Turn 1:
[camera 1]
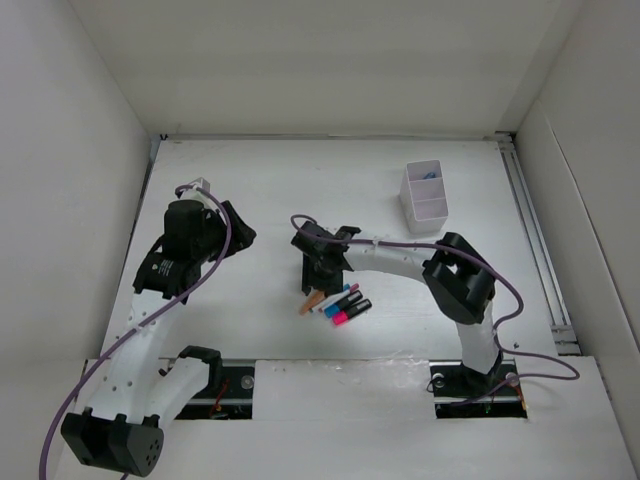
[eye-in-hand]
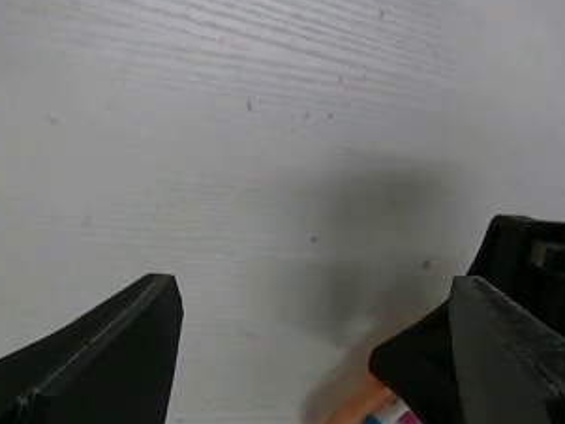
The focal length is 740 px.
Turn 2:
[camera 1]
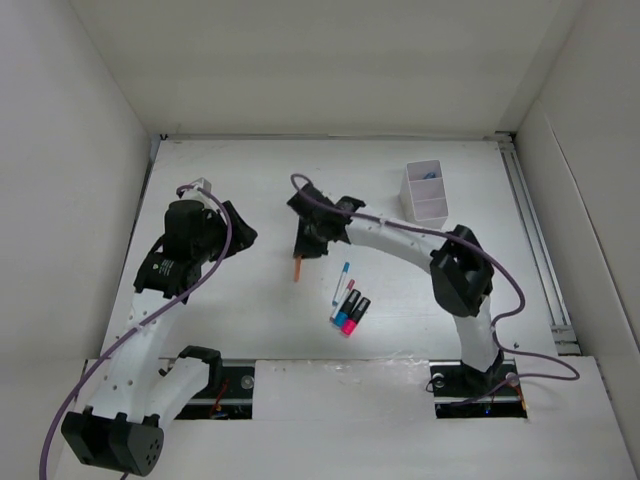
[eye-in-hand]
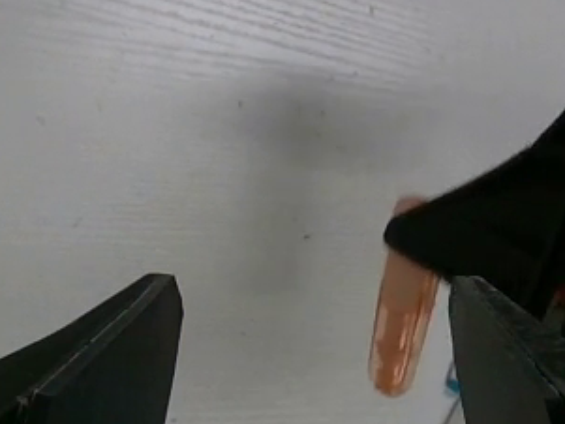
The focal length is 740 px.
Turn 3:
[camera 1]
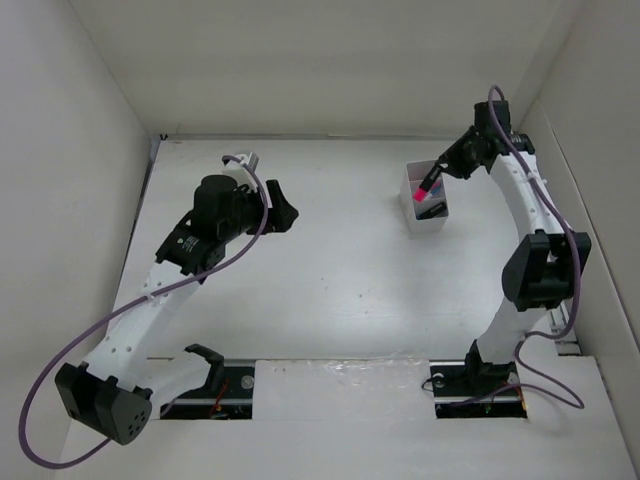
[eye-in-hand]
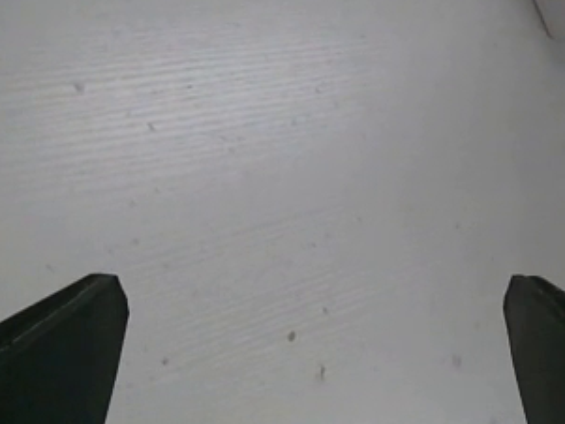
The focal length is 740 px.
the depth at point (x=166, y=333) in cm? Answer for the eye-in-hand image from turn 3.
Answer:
Maybe 38.1 centimetres.
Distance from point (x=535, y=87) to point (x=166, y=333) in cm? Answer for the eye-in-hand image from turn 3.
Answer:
That's roughly 29.7 centimetres.
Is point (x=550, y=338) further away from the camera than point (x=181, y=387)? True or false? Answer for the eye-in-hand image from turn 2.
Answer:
False
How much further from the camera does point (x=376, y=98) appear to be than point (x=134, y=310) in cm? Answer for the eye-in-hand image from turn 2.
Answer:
Roughly 25.9 centimetres.
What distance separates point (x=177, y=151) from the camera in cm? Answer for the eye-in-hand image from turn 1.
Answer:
Maybe 33.9 centimetres.
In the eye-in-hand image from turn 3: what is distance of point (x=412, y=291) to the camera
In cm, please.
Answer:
Estimated at 43.5 centimetres.
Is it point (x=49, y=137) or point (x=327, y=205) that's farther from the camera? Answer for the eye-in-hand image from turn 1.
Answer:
Point (x=327, y=205) sits farther back.
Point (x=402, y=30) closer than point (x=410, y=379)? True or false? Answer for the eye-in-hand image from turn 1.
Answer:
False
